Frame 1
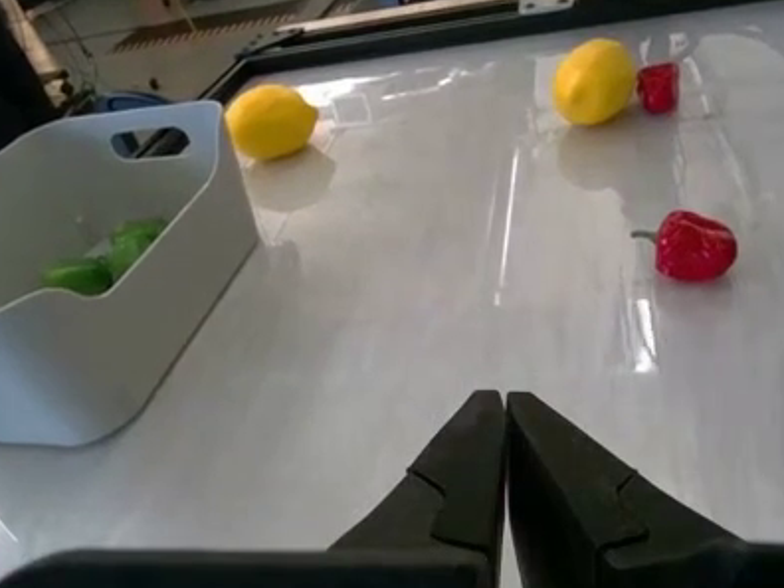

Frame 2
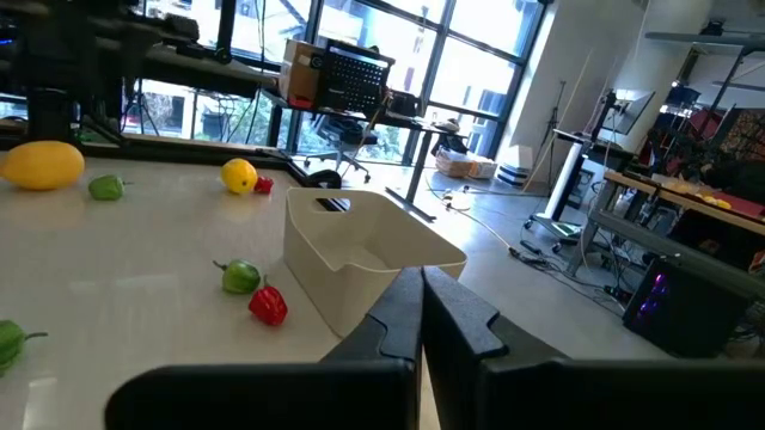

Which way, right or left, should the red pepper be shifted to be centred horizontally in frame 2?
right

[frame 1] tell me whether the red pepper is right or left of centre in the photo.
right

